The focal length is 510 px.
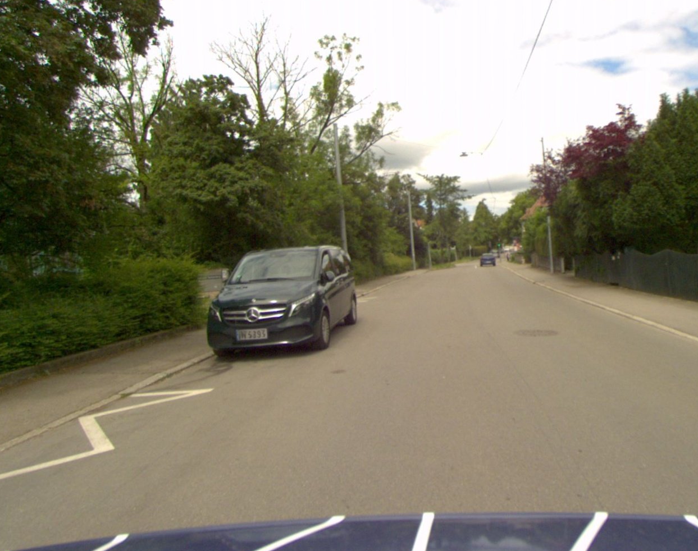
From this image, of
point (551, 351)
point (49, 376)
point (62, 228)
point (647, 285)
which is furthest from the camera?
point (647, 285)

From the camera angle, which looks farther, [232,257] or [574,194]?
[232,257]

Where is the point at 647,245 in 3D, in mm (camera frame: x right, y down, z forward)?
(10070, -994, 15736)

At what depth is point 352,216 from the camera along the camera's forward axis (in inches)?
1210

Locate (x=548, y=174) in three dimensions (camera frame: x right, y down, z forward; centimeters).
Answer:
(973, -487, 2334)

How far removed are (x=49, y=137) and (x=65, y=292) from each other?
10.9 feet

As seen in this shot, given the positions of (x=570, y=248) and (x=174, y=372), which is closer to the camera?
(x=174, y=372)

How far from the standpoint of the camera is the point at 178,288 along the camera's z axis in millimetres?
12308

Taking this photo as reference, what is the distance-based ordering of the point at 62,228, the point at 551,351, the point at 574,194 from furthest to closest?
the point at 574,194 > the point at 62,228 > the point at 551,351

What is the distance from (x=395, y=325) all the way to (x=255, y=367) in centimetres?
436

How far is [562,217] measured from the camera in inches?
837

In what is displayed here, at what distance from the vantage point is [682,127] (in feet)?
46.1

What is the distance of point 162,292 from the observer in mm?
12004

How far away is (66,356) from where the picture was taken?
9.06 metres

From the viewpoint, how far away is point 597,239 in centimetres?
1766

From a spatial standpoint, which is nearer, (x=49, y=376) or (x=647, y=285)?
(x=49, y=376)

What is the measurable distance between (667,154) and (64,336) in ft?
51.5

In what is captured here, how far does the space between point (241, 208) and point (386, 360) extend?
14.3 m

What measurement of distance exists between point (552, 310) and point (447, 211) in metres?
50.9

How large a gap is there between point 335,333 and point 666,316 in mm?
7270

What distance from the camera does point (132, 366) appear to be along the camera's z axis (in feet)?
30.8

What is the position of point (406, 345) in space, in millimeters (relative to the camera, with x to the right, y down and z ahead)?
(1134, 1280, 9364)

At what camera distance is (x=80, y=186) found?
9.07 meters
